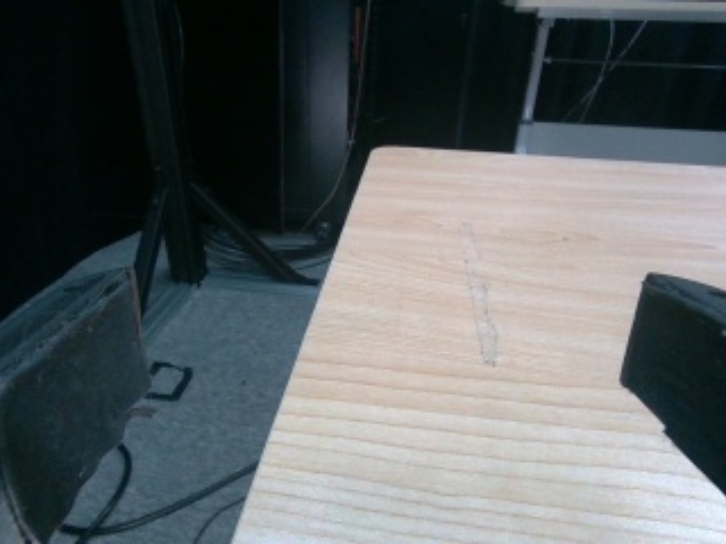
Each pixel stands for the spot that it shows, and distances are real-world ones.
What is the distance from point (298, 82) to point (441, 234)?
48.14 inches

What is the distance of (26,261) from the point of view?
1.098m

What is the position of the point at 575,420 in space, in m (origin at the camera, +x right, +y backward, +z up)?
(0.077, -0.183, -0.054)

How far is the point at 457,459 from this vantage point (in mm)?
166

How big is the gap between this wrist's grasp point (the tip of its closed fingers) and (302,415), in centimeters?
8.4

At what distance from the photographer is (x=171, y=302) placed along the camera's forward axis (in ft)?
4.419

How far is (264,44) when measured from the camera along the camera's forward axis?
52.49 inches

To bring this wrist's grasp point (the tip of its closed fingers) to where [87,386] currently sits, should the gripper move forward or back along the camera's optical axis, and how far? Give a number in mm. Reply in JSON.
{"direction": "back", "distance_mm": 45}

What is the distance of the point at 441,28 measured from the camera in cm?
151.5

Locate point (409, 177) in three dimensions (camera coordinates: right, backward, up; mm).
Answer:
(38, -409, 78)

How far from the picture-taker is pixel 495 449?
17.0 cm

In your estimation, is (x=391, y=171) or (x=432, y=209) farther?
(x=391, y=171)

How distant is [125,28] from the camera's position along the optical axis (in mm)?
1097

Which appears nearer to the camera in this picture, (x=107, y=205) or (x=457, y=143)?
(x=107, y=205)

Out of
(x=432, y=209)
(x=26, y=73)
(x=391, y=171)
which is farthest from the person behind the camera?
(x=26, y=73)

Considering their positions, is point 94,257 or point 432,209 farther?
point 94,257

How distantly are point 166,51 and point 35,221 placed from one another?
0.507 metres

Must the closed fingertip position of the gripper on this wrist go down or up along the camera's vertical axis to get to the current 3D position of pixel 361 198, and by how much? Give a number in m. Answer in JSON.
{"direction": "up", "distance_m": 0.062}

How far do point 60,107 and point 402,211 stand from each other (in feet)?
3.705

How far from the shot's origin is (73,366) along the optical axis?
0.065 m

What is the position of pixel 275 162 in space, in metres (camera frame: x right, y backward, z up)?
(-0.267, -1.492, 0.336)

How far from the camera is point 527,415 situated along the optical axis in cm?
18.4

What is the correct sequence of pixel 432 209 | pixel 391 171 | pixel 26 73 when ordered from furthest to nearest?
pixel 26 73 > pixel 391 171 > pixel 432 209

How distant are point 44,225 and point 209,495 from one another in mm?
764

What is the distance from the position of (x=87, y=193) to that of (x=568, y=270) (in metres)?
1.304

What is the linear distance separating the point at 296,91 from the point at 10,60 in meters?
0.696

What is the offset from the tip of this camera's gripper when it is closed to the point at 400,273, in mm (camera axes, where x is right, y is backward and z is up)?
(16, -159, 7)
